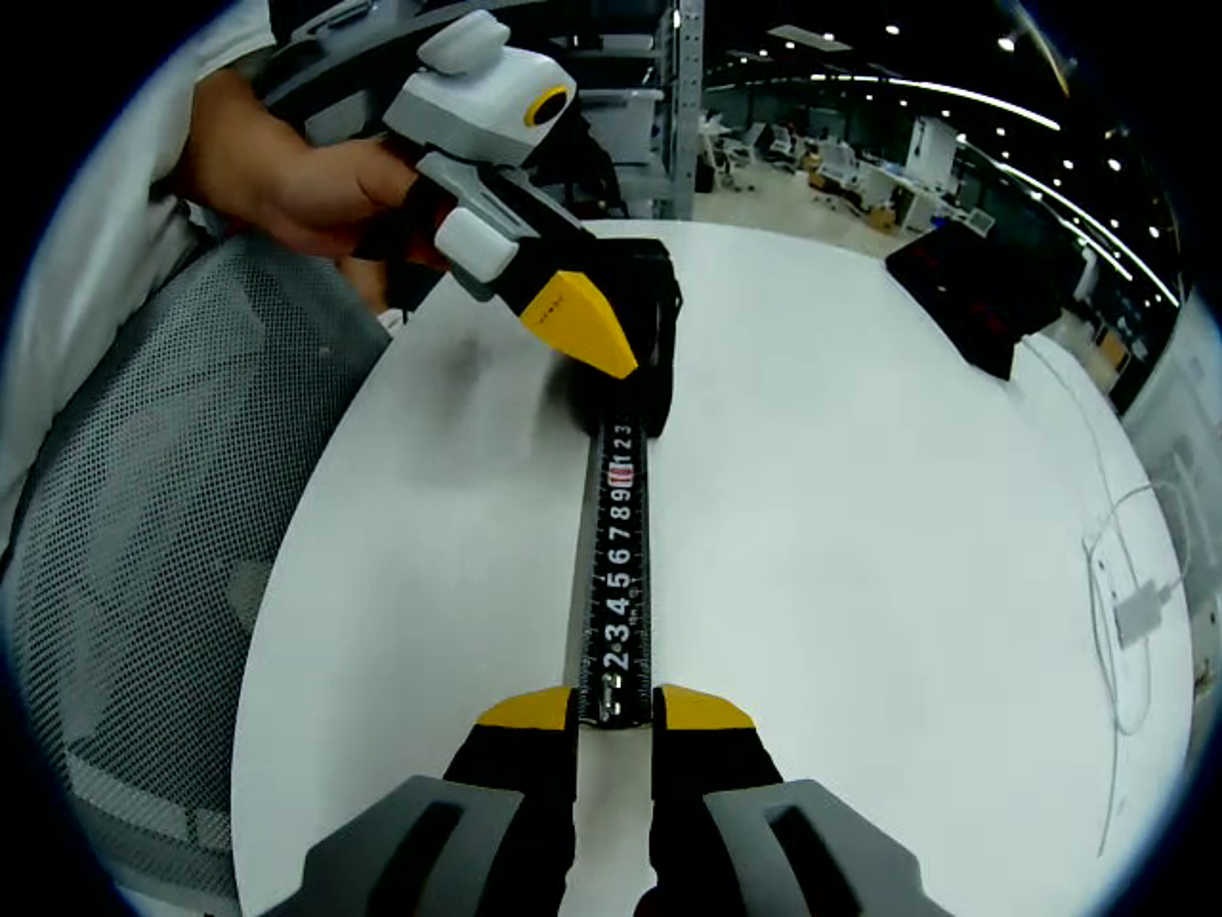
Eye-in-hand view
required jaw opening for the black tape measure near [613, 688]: 1.9cm
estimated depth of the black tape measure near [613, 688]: 10.9cm
